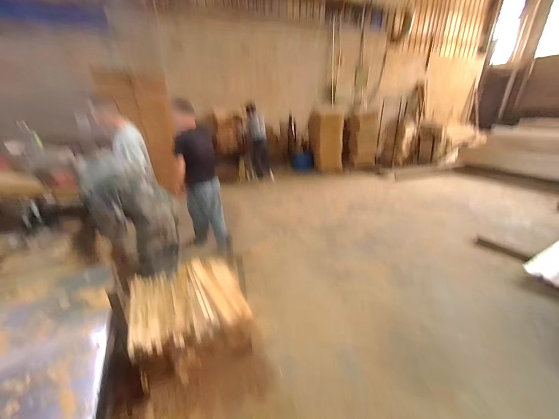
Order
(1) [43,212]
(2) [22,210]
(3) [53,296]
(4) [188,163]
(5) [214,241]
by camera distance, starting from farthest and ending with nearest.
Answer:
(5) [214,241]
(4) [188,163]
(1) [43,212]
(2) [22,210]
(3) [53,296]

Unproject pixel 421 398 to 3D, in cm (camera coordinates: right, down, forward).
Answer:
(87.4, 116.8, 147.0)

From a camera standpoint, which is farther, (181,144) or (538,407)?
(181,144)

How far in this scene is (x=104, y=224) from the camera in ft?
4.838

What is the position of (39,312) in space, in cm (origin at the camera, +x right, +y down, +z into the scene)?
(-106.9, 46.3, 106.2)

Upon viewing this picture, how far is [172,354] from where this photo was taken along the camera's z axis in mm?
1132

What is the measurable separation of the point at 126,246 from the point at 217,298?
85.3cm

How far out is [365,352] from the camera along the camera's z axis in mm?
1826

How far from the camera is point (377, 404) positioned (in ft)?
4.728

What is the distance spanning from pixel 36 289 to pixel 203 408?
1.103 metres

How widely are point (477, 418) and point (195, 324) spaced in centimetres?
166.2

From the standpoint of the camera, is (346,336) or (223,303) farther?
(346,336)

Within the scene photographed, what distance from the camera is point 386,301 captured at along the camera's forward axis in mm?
2453

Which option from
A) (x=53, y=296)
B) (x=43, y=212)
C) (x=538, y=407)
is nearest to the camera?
(x=53, y=296)

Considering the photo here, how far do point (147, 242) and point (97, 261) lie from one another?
0.507 meters

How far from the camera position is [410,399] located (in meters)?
1.474

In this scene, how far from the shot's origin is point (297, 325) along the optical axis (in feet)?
6.102

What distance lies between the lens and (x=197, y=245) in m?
2.777

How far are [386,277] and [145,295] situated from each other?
2.291 meters

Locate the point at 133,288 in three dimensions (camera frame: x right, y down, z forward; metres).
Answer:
(-0.870, 0.473, 1.418)

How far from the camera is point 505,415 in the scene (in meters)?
1.329

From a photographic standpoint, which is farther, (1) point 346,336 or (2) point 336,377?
(1) point 346,336

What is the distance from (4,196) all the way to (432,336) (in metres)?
3.151
